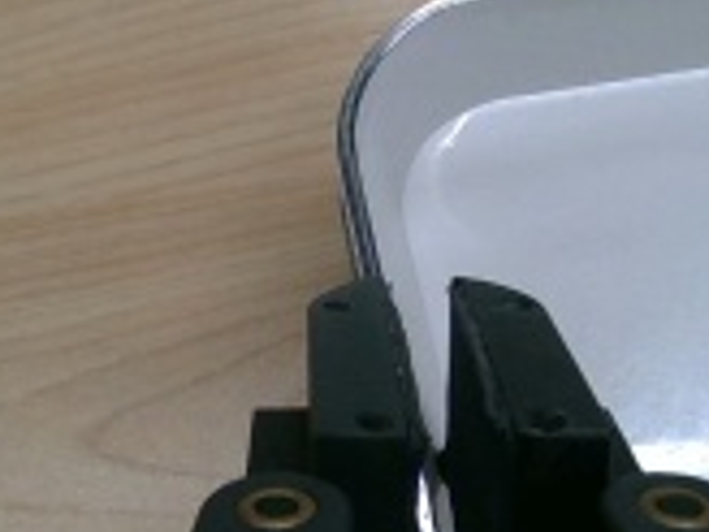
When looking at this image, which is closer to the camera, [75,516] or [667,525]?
[667,525]

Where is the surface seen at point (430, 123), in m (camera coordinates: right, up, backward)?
(0.012, 0.023, -0.154)

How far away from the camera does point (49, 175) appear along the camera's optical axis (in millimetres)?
166

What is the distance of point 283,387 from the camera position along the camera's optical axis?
142 mm

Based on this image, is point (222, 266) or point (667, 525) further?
point (222, 266)

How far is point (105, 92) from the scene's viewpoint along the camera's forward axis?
176mm

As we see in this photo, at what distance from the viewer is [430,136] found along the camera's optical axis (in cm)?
15.7

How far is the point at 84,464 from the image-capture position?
5.34 inches

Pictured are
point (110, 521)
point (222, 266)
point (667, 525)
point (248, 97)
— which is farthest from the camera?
point (248, 97)

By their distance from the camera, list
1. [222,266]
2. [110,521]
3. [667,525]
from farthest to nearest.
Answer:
[222,266], [110,521], [667,525]

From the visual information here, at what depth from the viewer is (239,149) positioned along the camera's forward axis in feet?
0.551

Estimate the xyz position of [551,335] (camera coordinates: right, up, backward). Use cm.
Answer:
(1.9, -0.7, -9.0)

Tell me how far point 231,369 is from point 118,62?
71 millimetres

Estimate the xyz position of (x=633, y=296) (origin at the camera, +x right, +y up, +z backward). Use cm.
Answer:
(4.0, -0.4, -13.5)

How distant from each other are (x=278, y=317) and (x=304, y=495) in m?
0.078

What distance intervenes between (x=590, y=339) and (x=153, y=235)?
0.073 m

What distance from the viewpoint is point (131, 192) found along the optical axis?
163 mm

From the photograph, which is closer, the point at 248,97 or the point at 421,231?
the point at 421,231

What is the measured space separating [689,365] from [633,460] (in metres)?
0.054

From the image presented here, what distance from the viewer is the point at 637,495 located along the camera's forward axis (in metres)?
0.071

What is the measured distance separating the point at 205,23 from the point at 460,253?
0.077 meters

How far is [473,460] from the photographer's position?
83 mm

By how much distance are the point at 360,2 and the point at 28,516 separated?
4.50 inches
